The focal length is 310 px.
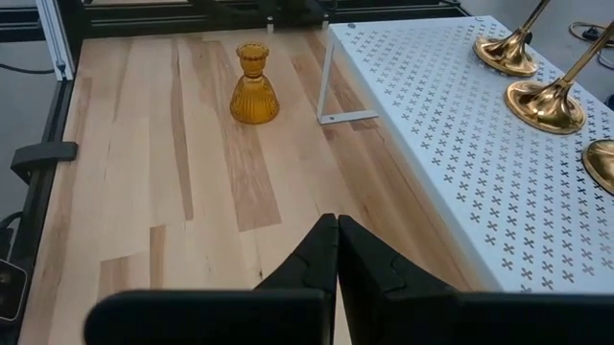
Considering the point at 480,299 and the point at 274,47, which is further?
the point at 274,47

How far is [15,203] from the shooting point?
31.8 cm

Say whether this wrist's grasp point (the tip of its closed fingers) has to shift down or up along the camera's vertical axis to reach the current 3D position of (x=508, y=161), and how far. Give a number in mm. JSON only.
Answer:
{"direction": "up", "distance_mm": 28}

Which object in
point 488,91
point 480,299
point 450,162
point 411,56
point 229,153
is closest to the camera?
point 480,299

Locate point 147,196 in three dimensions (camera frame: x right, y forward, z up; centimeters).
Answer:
(-17.6, 33.8, -2.4)

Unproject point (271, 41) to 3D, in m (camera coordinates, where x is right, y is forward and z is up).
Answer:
(-0.065, 0.552, 0.237)

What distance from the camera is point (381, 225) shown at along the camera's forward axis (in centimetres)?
34.5

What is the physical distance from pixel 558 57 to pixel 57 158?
333.5 centimetres

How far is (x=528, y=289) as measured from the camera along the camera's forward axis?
0.560 feet

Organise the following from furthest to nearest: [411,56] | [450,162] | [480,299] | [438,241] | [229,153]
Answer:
1. [229,153]
2. [438,241]
3. [411,56]
4. [450,162]
5. [480,299]

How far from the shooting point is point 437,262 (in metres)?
0.324

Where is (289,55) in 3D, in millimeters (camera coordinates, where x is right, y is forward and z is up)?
(-33, 531, 205)

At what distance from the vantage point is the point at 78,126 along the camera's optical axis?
0.391 metres

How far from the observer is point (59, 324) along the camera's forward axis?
0.843 feet

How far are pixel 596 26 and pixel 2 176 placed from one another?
4.261 m

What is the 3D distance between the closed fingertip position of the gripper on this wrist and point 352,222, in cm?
1.5

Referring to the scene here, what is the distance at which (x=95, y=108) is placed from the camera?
412 millimetres

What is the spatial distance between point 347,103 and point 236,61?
19.6cm

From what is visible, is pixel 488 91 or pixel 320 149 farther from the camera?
pixel 320 149

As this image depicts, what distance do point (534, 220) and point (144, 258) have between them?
0.324m

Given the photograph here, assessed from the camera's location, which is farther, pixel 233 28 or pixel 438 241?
pixel 233 28

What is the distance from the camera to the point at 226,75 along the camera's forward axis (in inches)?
18.97

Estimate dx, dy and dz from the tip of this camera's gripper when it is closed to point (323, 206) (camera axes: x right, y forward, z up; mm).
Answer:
(7, 244, -18)

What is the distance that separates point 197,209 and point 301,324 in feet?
1.063

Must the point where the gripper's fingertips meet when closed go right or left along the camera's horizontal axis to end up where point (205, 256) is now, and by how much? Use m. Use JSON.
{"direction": "left", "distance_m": 0.111}

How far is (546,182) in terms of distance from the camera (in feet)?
0.728

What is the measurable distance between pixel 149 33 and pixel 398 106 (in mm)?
477
